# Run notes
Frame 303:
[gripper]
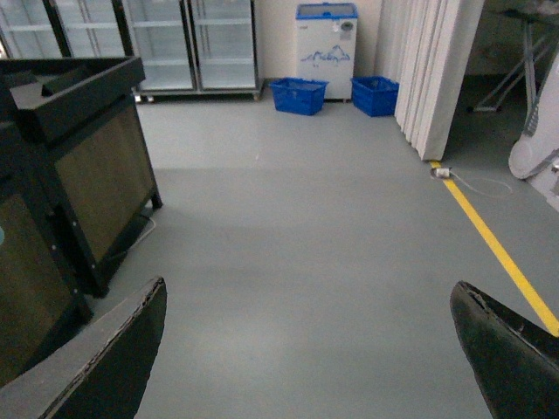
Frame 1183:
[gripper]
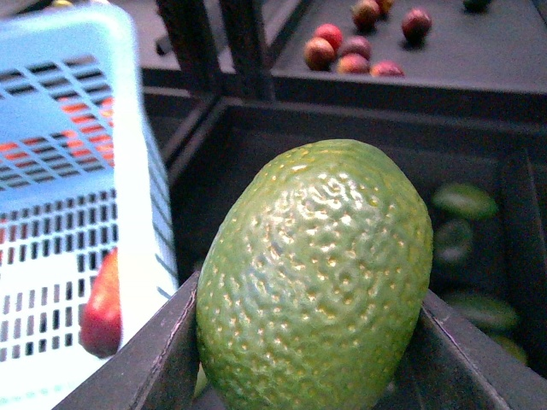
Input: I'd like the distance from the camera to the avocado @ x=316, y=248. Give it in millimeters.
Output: 69 mm
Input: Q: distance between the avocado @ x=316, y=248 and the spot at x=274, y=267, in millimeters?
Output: 9 mm
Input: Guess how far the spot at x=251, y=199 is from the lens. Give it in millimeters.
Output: 81 mm
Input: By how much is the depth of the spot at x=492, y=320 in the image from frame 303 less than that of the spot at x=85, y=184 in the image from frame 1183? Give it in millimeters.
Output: 327 mm
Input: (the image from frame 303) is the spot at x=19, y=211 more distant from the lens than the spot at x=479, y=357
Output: Yes
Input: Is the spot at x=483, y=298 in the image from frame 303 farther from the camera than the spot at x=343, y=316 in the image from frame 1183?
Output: Yes
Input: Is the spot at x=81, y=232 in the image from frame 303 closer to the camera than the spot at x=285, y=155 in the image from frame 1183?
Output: No
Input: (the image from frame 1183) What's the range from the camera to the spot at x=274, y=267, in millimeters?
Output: 70 mm
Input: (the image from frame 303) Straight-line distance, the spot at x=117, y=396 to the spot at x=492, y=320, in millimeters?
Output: 88 mm
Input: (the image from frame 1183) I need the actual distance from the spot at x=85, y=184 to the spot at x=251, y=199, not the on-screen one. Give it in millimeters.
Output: 397 mm
